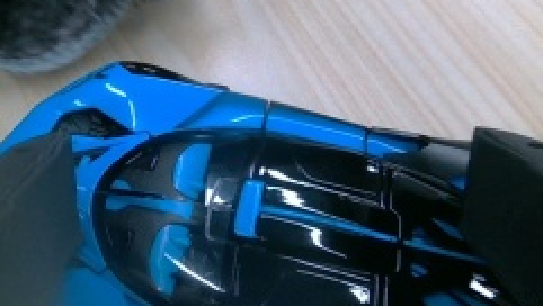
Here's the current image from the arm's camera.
what is distance of the glossy blue-and-black toy car at 255,253 to the camera
[millimetres] Number only.
=> 87
How far does the spot at 73,70 lie from the point of view of this shot? [millimetres] Number only.
=> 140
What's the distance from my viewpoint to the spot at 28,133? [millimetres] Number only.
=> 94
Could you work out the distance between the spot at 442,156 and the glossy blue-and-black toy car at 255,253? [millimetres] Number only.
=> 43
What's the 3D distance the spot at 528,129 to the spot at 535,295? [millimetres] Number only.
=> 89
Can you tell how far the spot at 75,43 is from the camera? [millimetres] Number only.
=> 117
How far apart, point to point, are the spot at 485,219 and the spot at 73,70? [millimetres] Number only.
=> 114
Which object, the spot at 528,129 or the spot at 442,156, has more distance to the camera?
=> spot at 528,129
